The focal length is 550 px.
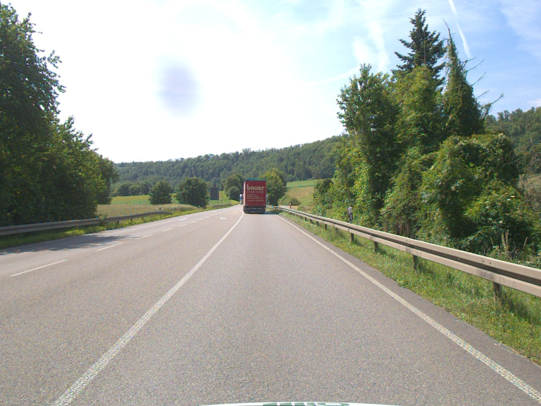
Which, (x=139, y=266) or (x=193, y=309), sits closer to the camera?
(x=193, y=309)

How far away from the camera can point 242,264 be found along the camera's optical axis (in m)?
13.5

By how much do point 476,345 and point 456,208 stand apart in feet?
53.6

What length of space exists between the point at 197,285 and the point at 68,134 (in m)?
29.5

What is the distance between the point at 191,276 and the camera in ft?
36.5

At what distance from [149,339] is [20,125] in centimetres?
2295

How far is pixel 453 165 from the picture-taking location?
70.1ft

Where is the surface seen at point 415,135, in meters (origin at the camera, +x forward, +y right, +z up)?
(28.98, 7.73, 3.42)

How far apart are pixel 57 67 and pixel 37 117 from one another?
129 inches

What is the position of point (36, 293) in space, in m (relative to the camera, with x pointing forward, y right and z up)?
(9.14, -3.90, -1.43)

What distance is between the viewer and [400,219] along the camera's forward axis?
2635 cm

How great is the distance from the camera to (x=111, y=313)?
7487 millimetres

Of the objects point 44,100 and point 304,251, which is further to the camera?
point 44,100

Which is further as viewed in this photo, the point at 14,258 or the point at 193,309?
the point at 14,258

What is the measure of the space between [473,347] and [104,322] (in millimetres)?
4390

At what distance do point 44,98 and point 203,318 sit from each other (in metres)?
21.9

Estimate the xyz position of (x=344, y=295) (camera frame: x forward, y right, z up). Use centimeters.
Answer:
(912, 124, -147)

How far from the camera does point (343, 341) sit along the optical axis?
6.01 meters

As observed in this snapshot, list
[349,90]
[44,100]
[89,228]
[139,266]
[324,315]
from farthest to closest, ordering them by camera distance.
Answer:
1. [89,228]
2. [349,90]
3. [44,100]
4. [139,266]
5. [324,315]

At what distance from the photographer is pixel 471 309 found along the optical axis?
758 cm

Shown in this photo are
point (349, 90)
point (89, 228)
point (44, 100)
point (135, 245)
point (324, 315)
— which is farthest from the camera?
point (89, 228)

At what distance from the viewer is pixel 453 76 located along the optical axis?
28780 mm

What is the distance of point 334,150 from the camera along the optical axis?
45428mm
